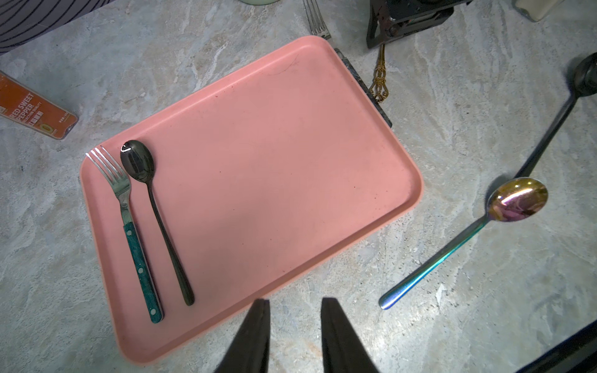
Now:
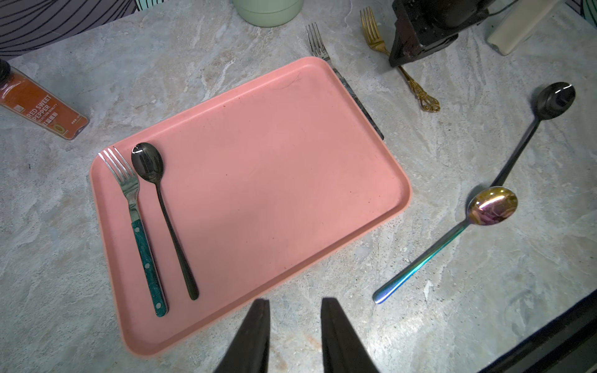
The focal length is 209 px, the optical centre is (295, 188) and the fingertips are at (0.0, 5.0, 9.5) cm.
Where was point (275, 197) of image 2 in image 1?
[272, 194]
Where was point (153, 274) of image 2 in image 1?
[147, 279]
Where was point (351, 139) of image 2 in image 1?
[355, 128]
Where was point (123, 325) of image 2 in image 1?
[118, 332]
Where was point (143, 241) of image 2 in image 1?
[135, 244]
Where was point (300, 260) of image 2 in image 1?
[300, 263]
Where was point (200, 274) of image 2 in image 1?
[195, 279]
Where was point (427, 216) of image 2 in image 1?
[440, 213]
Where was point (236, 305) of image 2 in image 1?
[233, 311]
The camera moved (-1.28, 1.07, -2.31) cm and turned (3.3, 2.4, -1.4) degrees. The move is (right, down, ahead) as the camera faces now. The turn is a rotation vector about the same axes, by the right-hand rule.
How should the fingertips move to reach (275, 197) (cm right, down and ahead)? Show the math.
In image 1: (272, 194)
Lens distortion: small
With the camera's turn undone = (272, 194) rotated by (-3.3, -2.4, 1.4) degrees = (263, 205)
Disparity in x = 263 - 275 = -12 px
Pixels from centre = 263 - 295 = -32 px
Depth = (focal length × move right - pixels from centre × move ahead) / disparity = (209 × (-1.28) - (-32) × (-2.31)) / (-12) = (-267.52 - 73.92) / (-12) = -341.44 / (-12) = 28.5 cm
Right of the camera = (x - centre x) × depth / focal length = (275 - 295) × 28.5 / 209 = -2.7 cm
Down from the camera = (y - centre y) × depth / focal length = (197 - 188) × 28.5 / 209 = 1.2 cm
Offset = (right, down, depth) - fingertips = (-2.7, 1.2, 28.5) - (0.0, 5.0, 9.5) = (-2.7, -3.8, 19.0) cm
Between the fingers? no
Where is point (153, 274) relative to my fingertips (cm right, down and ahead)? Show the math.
In image 1: (147, 279)
Lens distortion: small
With the camera's turn undone = (147, 279) rotated by (-3.3, -2.4, 1.4) degrees = (127, 293)
Disparity in x = 127 - 153 = -26 px
Pixels from centre = 127 - 295 = -168 px
Depth = (focal length × move right - pixels from centre × move ahead) / disparity = (209 × (-1.28) - (-168) × (-2.31)) / (-26) = (-267.52 - 388.08) / (-26) = -655.6 / (-26) = 25.2 cm
Right of the camera ≈ -17.2 cm
Down from the camera ≈ 9.8 cm
Offset = (right, down, depth) - fingertips = (-17.2, 9.8, 25.2) - (0.0, 5.0, 9.5) = (-17.2, 4.8, 15.7) cm
Between the fingers? no
